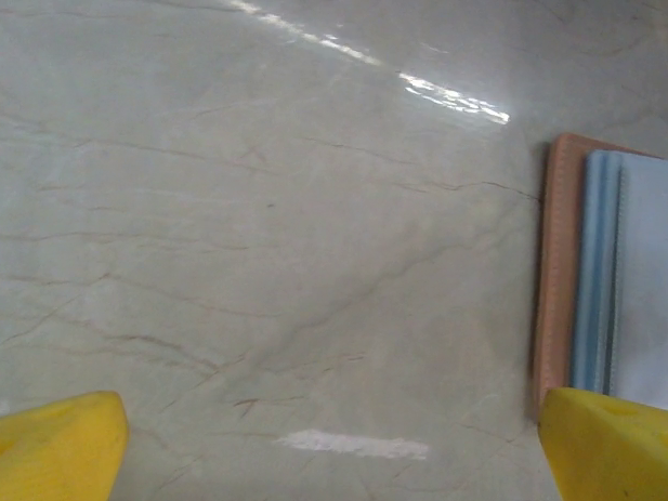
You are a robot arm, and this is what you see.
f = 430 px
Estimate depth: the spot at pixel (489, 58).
about 14.4 cm

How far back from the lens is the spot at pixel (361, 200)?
about 12.8 cm

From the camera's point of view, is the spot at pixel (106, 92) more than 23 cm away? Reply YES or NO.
NO

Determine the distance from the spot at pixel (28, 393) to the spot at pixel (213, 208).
about 6.2 cm

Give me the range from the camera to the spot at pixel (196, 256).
about 11.2 cm

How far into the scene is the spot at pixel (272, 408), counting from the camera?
about 11.9 cm

